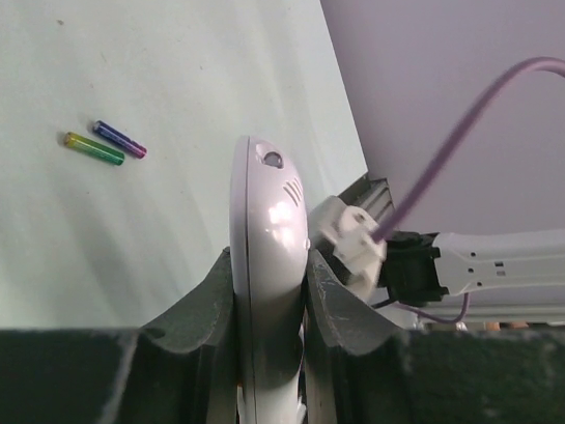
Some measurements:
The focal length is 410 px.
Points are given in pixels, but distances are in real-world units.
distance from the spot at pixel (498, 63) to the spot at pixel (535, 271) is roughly 16.1 in
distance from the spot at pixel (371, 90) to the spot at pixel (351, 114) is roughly 2.4 in
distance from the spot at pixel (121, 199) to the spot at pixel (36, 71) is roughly 4.0 in
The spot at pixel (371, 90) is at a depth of 30.7 in.
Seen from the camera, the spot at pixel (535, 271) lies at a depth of 16.3 in.
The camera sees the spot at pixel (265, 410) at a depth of 4.4 in.
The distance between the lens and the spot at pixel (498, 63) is 26.2 in.
